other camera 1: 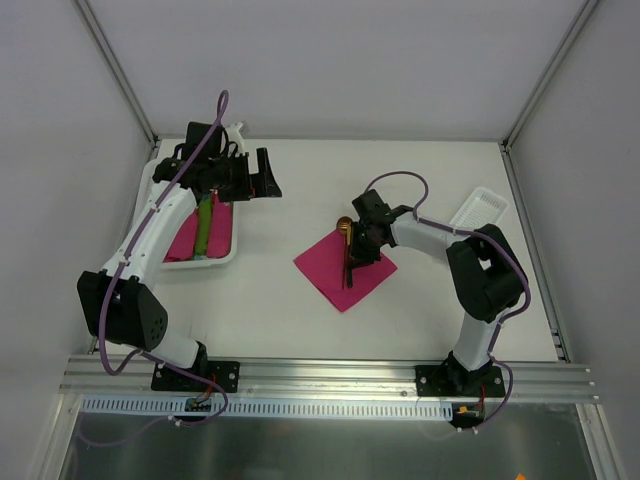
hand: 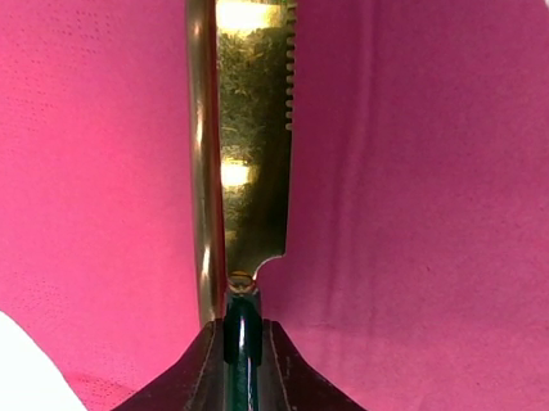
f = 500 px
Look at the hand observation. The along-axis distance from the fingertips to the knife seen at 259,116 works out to 0.023m.
